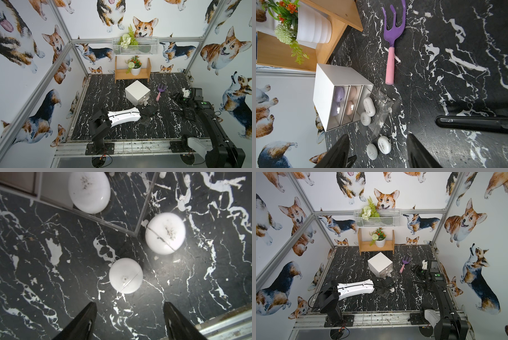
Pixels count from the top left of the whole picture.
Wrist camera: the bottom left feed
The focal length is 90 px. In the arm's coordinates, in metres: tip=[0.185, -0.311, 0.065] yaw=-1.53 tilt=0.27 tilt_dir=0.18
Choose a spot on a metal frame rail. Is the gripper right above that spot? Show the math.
Metal frame rail: at (238, 322)
Spot straight below the gripper: (131, 287)
Offset right in the picture ≈ 0.178 m
Offset up in the picture ≈ -0.068 m
Picture right, in the arm's axes = (cos(yaw), sin(yaw)) = (cos(-1.53), sin(-1.53)) = (0.041, -0.999)
Picture up, in the arm's axes = (-sin(yaw), cos(yaw)) = (0.999, 0.041)
Move = offset right * picture right + offset up * picture up = 0.178 * (0.041, -0.999) + (-0.068) * (0.999, 0.041) = (-0.061, -0.181) m
Goal = tip + move = (0.185, -0.311) + (-0.061, -0.181) = (0.124, -0.492) m
Length of the move = sqrt((-0.061)^2 + (-0.181)^2) = 0.191 m
Lined up (within 0.02 m)? 0.191 >= 0.02, so no
